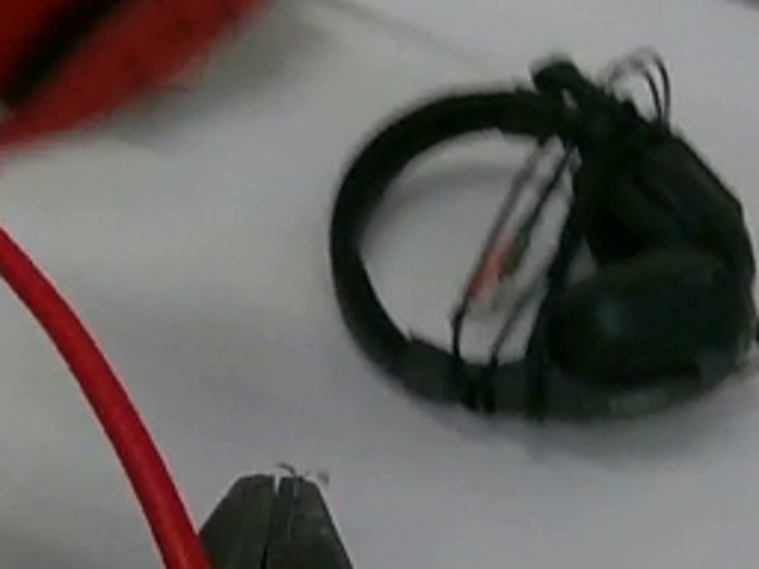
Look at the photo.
estimated width of the headphones located at (638, 321): 6.5 inches
lens-to-headphones located at (638, 321) distance: 17.4 inches
